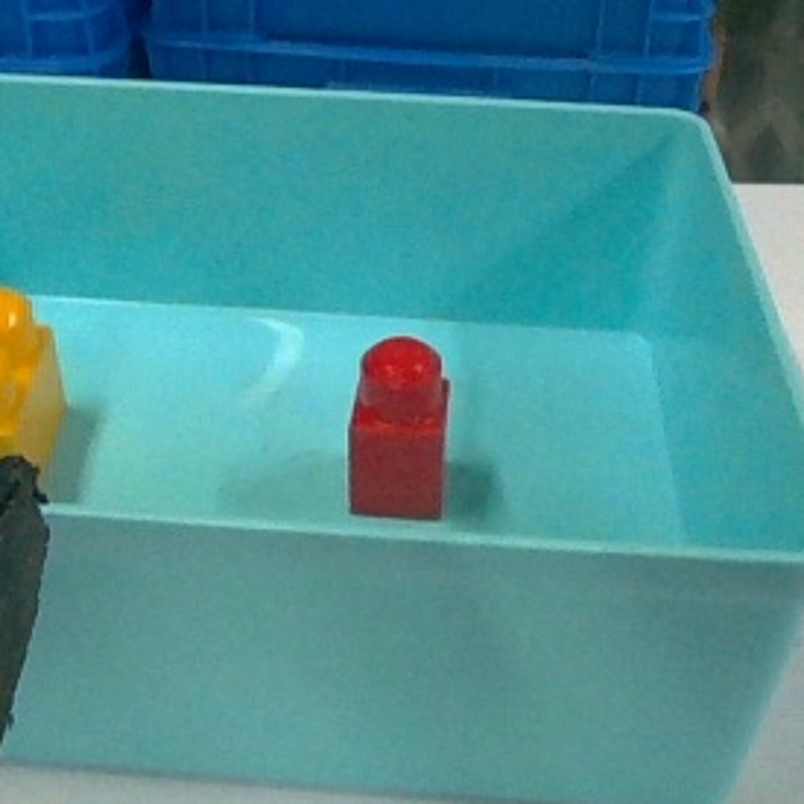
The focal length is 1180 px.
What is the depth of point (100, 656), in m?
0.272
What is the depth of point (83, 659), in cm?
27.3
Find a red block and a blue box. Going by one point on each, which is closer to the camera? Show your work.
Red block: pixel (399, 428), depth ≈ 36.3 cm
Blue box: pixel (352, 635), depth ≈ 26.0 cm
Comparison: 26.0 < 36.3
Answer: blue box
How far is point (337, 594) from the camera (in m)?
0.252
